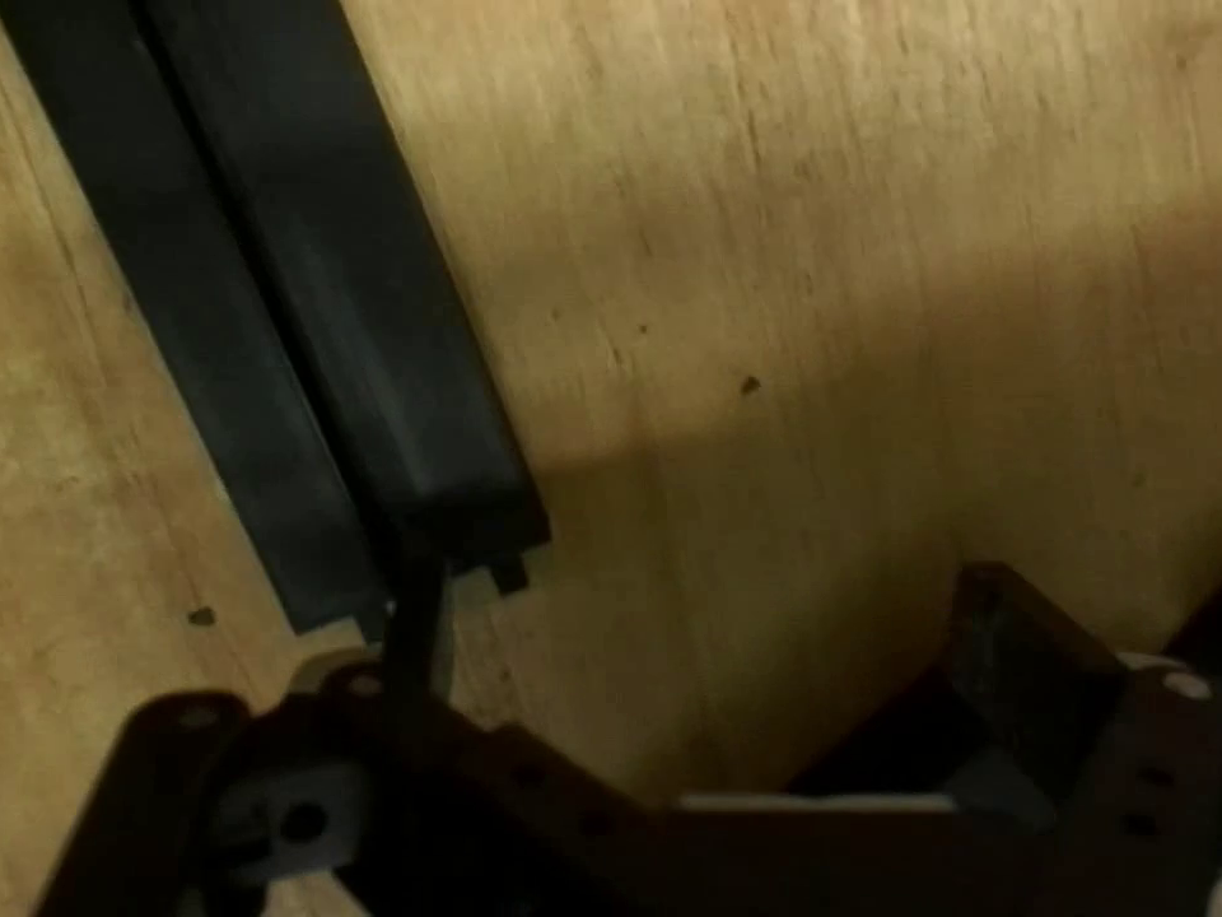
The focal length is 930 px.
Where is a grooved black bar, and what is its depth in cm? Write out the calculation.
Pixel: (85, 55)
Opposite edges: (150, 329), (255, 279)
Size in pixels = √((255 − 150)² + (329 − 279)²) = 116 px
True size ≈ 2.5 cm
Distance = focal length × true size ÷ size in pixels = 930 × 2.5 ÷ 116 = 20.0 cm
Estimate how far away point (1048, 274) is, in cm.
21.1
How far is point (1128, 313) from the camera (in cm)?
21.3
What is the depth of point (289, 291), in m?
0.20
